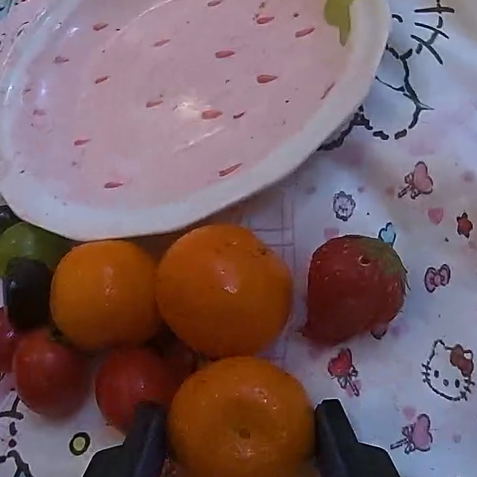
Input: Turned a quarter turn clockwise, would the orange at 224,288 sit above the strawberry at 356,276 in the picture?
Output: Yes
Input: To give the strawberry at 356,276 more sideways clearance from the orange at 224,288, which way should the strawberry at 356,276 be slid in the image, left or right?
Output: Right
